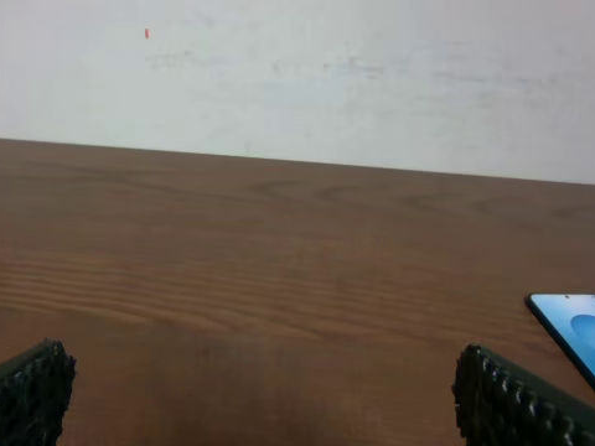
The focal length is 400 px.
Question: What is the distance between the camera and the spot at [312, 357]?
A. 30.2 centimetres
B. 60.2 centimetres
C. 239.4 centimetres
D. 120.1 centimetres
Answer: A

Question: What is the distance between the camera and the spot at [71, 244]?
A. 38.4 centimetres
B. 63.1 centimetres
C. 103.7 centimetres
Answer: A

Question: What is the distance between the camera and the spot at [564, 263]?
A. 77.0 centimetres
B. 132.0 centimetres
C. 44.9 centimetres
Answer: C

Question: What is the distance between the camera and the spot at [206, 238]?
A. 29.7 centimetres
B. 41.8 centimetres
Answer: B

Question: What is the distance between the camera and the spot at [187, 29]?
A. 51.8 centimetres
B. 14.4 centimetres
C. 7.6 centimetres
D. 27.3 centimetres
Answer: A

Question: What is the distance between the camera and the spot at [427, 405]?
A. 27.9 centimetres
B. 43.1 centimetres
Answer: A

